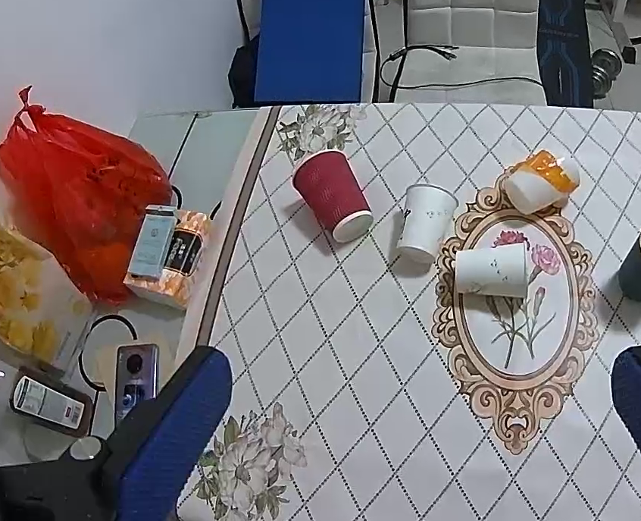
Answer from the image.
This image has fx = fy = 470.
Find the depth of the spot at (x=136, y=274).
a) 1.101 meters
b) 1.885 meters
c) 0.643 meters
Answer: c
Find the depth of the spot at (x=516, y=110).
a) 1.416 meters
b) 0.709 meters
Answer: b
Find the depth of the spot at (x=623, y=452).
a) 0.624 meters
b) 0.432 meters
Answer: b
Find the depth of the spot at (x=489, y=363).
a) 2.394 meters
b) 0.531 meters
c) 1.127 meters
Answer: b
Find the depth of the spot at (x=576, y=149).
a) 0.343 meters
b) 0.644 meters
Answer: b
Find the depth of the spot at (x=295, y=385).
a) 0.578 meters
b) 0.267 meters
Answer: a
